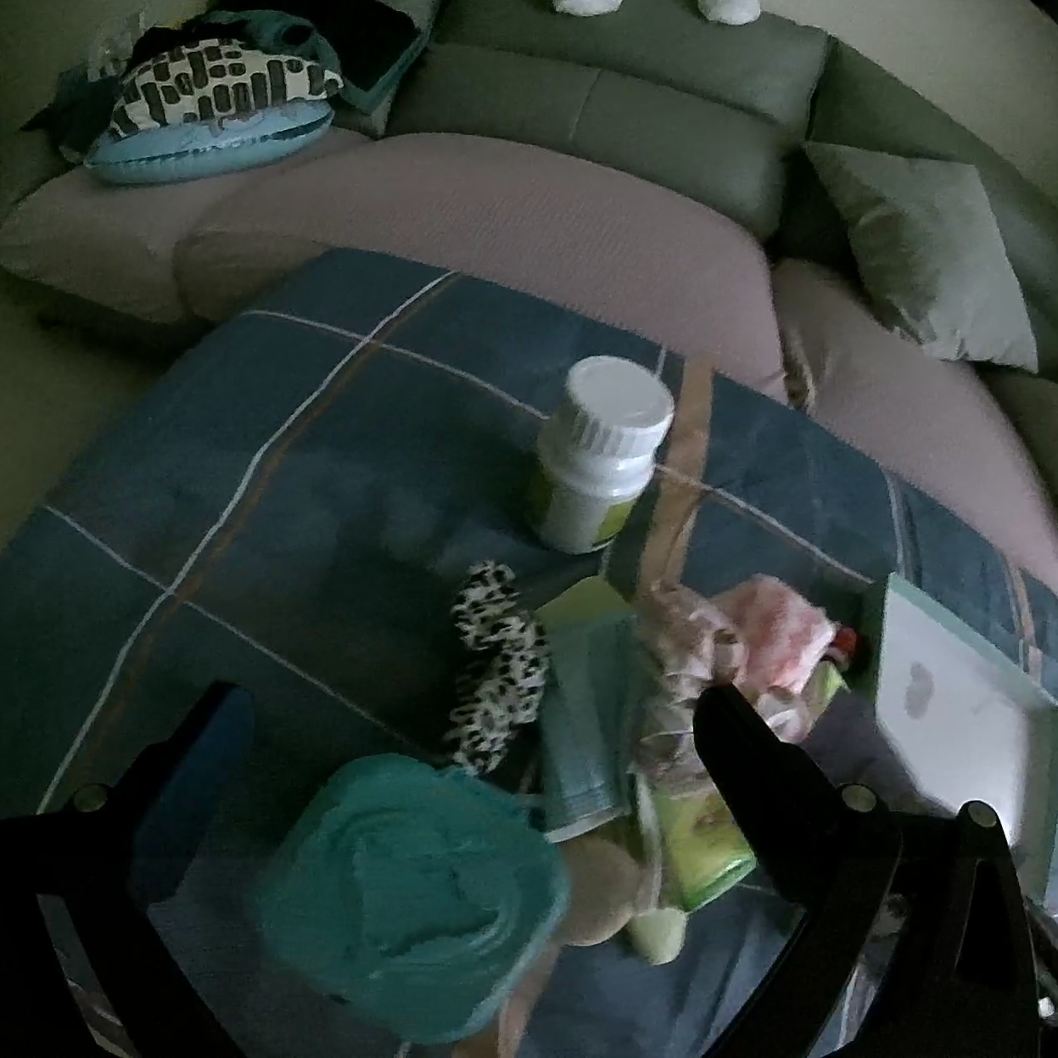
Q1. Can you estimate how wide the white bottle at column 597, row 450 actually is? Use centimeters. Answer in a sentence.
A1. To fit around the white bottle at column 597, row 450, the fingers should spread 5.6cm.

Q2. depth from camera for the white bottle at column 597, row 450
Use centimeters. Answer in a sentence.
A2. Seen from the camera, the white bottle at column 597, row 450 lies at a depth of 21.6cm.

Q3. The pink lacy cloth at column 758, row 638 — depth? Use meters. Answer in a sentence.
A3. The camera sees the pink lacy cloth at column 758, row 638 at a depth of 0.195m.

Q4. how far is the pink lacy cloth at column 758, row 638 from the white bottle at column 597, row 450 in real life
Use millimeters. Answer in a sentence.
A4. The real-world distance between the white bottle at column 597, row 450 and the pink lacy cloth at column 758, row 638 is approximately 107mm.

